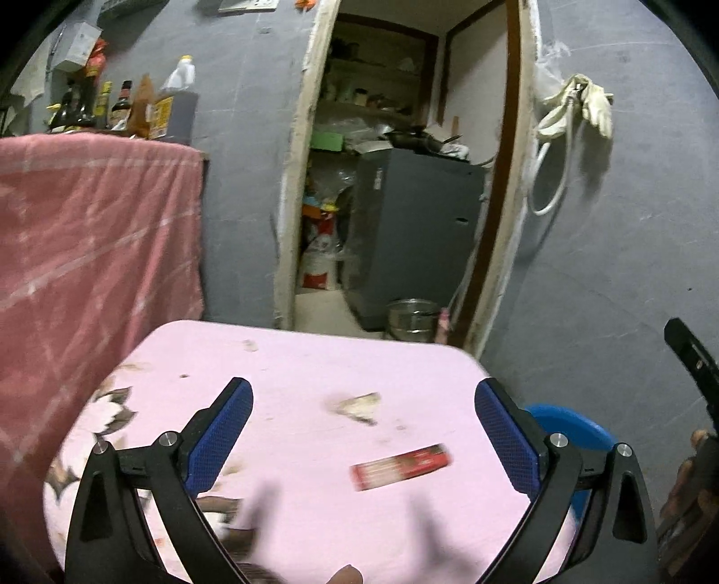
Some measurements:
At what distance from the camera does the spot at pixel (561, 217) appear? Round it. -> 71 cm
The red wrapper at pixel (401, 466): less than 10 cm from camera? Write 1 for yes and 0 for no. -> 0
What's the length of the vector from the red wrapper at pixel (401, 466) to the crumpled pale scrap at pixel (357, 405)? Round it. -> 8 cm
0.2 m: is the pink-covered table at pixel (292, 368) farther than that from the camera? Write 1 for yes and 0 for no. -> 1
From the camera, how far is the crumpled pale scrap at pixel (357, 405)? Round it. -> 26 cm
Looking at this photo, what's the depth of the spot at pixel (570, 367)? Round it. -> 66 cm
